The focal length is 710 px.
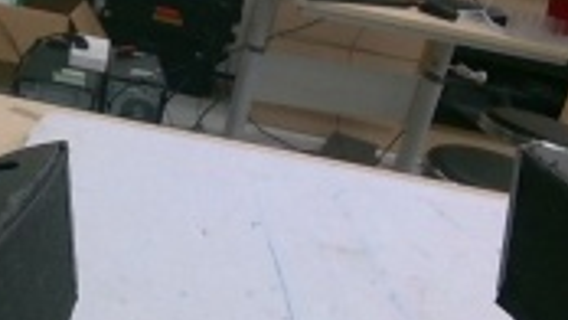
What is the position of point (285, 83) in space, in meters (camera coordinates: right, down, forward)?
(0.000, -0.232, 2.163)

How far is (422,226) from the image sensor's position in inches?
16.84

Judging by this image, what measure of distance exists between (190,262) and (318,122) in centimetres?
243.9

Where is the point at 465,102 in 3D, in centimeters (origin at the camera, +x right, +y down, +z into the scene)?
(67.3, -21.4, 273.3)

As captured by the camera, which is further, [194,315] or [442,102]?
[442,102]

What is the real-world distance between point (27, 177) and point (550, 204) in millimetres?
70

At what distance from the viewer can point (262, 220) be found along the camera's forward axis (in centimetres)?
37.6

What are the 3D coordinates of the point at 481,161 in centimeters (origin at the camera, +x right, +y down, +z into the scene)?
(40.0, 0.4, 149.2)

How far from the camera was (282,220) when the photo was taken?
0.382 metres

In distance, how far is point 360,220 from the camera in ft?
1.347

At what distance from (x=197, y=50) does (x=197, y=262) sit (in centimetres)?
236.2

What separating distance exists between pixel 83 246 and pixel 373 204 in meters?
0.199

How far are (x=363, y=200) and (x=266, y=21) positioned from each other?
1.534 m

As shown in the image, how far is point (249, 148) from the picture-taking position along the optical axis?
0.479 metres

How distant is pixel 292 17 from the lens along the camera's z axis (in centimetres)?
271.0

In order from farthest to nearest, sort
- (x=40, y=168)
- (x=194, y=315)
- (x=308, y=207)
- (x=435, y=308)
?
(x=308, y=207), (x=435, y=308), (x=194, y=315), (x=40, y=168)

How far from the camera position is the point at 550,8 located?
1.858 metres

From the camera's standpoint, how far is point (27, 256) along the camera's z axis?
0.269 ft

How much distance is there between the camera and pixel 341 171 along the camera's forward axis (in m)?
0.483

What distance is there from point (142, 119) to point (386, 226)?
1436 mm

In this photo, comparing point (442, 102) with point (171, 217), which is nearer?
point (171, 217)

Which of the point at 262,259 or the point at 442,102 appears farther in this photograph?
the point at 442,102

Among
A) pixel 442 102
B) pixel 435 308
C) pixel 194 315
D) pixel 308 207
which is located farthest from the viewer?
pixel 442 102
